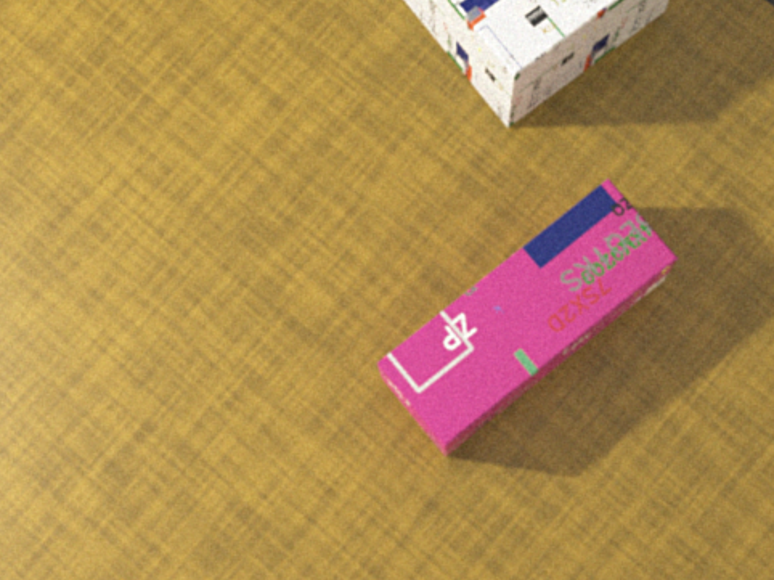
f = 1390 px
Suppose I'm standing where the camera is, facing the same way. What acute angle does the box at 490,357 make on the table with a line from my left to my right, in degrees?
39 deg
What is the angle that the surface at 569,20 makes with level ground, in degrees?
1 deg
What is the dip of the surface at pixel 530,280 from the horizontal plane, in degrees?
0 deg
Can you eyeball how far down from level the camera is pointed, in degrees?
77 deg
